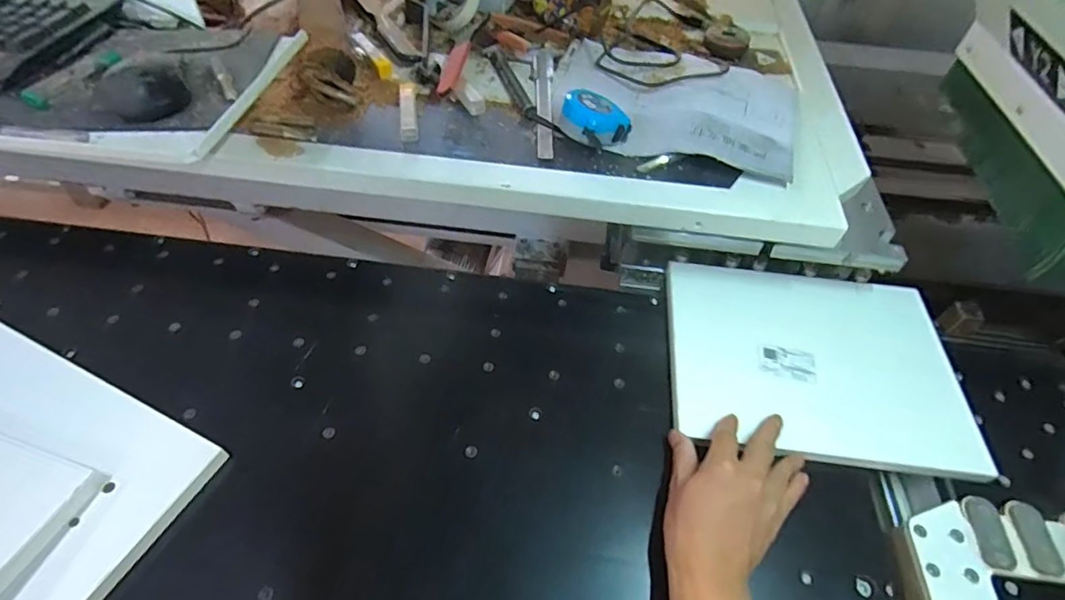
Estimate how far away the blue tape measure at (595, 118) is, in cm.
59.1
